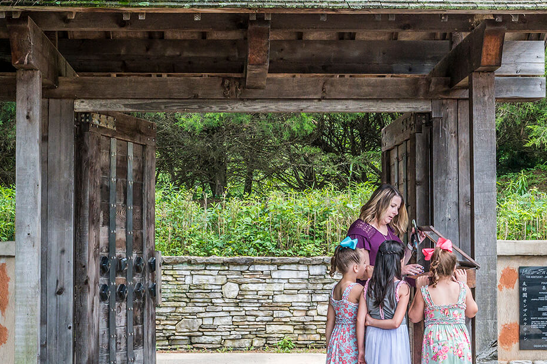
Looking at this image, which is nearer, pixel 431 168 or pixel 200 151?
pixel 431 168

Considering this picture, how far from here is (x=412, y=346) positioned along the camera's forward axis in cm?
628

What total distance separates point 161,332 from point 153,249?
12.1ft

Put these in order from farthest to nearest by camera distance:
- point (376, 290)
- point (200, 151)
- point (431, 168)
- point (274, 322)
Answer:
point (200, 151) > point (274, 322) > point (431, 168) > point (376, 290)

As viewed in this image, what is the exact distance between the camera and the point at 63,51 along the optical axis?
634 cm

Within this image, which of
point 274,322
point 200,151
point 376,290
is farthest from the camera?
point 200,151

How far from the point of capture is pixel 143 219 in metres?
7.09

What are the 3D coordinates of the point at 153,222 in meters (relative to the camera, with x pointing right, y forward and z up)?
(-1.26, 7.30, -0.42)

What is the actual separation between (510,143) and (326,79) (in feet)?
34.9

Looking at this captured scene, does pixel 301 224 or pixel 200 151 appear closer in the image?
pixel 301 224

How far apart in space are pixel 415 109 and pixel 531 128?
952cm

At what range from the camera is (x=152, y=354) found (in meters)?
7.15

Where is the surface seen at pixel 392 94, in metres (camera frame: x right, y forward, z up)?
(1.05, 6.18, 0.77)

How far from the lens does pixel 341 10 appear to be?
4.91 metres

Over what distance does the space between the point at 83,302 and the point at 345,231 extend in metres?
5.94

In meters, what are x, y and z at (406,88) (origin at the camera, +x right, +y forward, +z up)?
(1.17, 6.17, 0.82)

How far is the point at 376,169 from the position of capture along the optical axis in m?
16.6

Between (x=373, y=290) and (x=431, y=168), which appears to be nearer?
(x=373, y=290)

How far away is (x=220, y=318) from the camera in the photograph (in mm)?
10612

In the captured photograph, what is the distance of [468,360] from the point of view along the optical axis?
4773mm

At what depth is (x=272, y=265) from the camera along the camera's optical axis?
34.9 ft

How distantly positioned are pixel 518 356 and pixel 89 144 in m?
4.16

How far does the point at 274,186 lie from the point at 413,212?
10.2 meters
